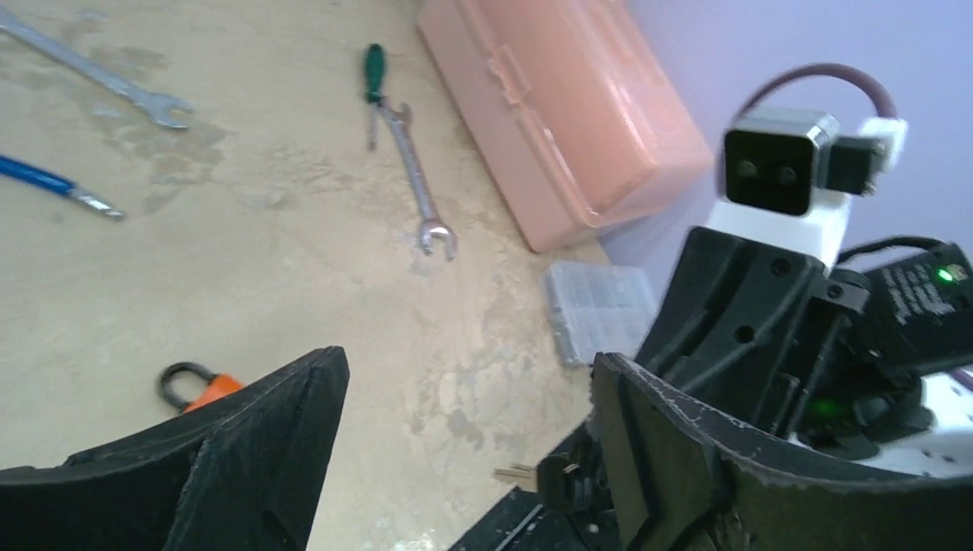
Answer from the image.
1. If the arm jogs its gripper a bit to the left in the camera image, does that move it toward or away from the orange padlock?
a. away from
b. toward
b.
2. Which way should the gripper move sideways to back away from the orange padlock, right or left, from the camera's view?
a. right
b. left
a.
